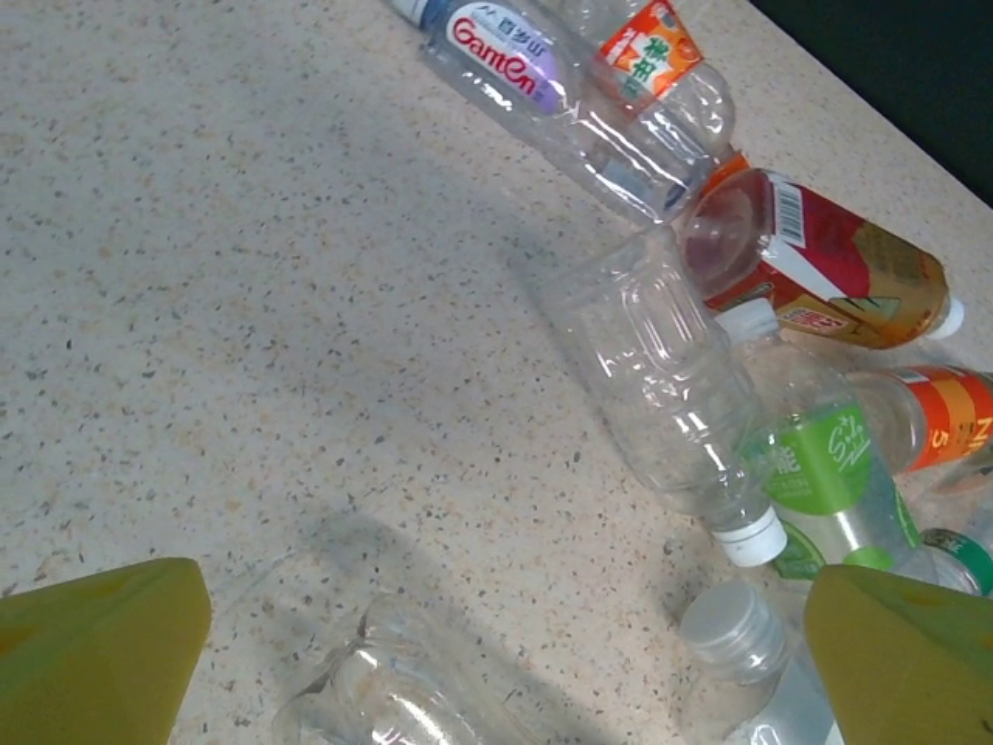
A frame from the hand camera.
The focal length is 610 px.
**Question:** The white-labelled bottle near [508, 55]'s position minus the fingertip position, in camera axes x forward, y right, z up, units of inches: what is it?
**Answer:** (7.5, 0.2, 7.2)

